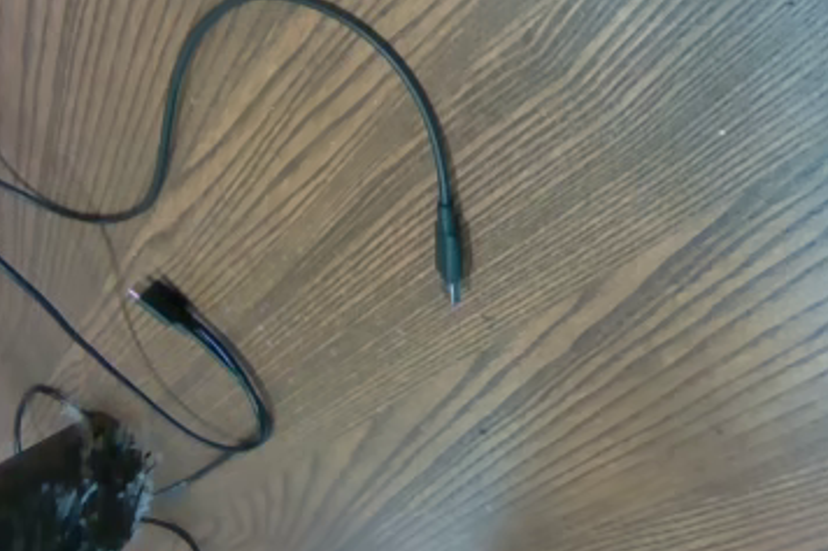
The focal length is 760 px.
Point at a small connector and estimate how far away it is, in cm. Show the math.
Position in the image: (161, 298)
Endpoints: (144, 284), (195, 327)
Apparent span = sqrt((195 - 144)^2 + (327 - 284)^2) = 67 px
True span ≈ 4.0 cm
Depth = focal length * true span / apparent span = 760 * 4.0 / 67 = 45.4 cm
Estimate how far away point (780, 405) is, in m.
0.303
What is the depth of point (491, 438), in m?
0.388
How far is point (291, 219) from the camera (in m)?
0.363
